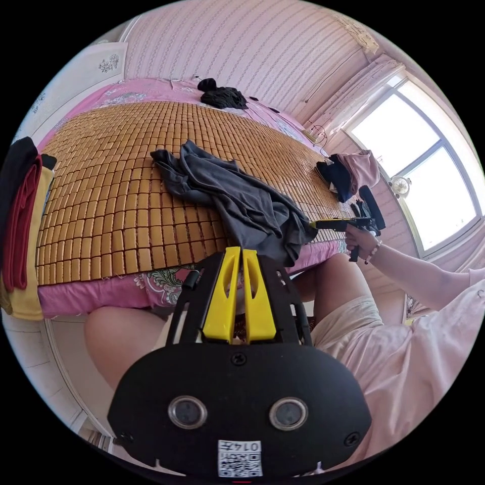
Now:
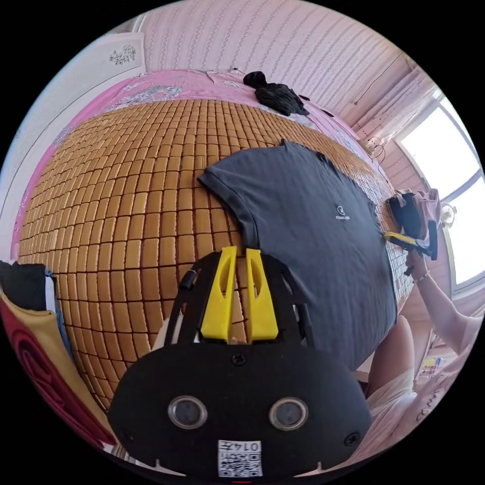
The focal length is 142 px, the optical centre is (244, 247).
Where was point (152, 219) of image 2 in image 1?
[113, 150]
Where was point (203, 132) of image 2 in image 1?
[149, 119]
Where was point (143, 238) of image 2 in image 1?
[107, 156]
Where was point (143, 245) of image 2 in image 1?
[106, 158]
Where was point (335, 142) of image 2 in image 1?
[263, 125]
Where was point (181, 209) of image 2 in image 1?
[127, 146]
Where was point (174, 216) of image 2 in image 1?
[123, 149]
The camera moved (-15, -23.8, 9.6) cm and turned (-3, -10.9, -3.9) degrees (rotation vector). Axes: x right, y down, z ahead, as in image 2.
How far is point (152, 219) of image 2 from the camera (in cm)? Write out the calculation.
In image 1: (113, 150)
Lens distortion: too large to triangulate
Depth by eye ≈ 15.6 cm
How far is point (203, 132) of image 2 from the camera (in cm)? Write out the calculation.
In image 1: (149, 119)
Lens distortion: too large to triangulate
Depth by eye ≈ 23.0 cm
